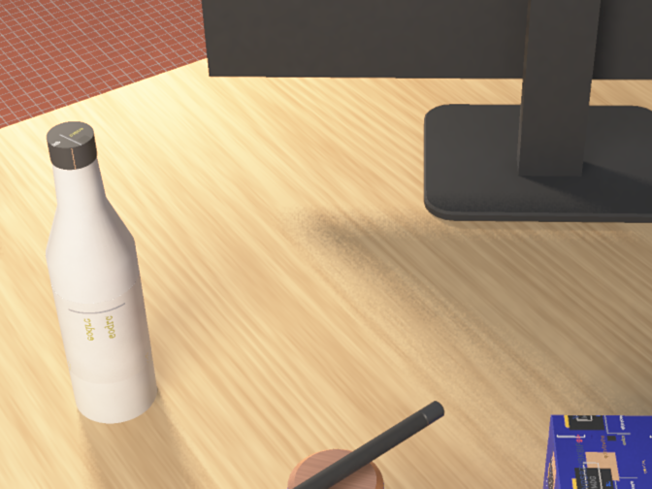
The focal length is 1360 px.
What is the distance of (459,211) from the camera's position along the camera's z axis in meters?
1.152

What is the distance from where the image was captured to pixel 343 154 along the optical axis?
4.063 feet

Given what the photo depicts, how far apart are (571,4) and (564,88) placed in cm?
7.9

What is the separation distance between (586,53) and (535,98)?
0.192 ft

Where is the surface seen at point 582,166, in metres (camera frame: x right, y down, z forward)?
(0.226, -0.069, 1.197)

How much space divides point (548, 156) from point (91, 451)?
47.0 centimetres

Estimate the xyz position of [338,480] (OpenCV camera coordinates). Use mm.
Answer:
(7, 128, 739)

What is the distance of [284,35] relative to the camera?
1144 mm

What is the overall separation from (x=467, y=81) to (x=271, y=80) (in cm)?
19.2

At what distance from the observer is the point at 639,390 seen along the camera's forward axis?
99.5cm

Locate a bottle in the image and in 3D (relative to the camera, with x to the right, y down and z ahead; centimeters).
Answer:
(96, 285), at (-15.2, 2.7, 90.5)

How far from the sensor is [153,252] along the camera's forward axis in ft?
3.730

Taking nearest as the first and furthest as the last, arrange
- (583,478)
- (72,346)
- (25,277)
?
(583,478) < (72,346) < (25,277)

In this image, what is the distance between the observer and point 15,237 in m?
1.159

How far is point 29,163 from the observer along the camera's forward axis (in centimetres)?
124.2

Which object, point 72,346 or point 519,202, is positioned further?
point 519,202

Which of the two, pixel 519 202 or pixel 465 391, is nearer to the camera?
pixel 465 391

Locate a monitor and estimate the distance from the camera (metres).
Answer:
(555, 86), 1.130 metres

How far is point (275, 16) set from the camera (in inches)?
44.64
